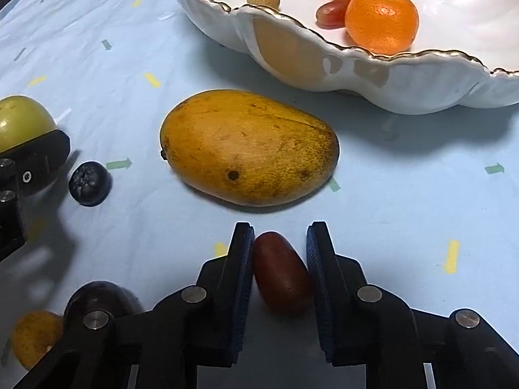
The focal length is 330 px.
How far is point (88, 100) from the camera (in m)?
0.18
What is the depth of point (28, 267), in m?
0.11
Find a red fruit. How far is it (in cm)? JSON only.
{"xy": [281, 280], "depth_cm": 10.5}
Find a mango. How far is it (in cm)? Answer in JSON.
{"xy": [249, 148], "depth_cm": 11.9}
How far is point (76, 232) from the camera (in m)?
0.13
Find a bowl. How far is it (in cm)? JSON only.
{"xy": [433, 84], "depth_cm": 10.4}
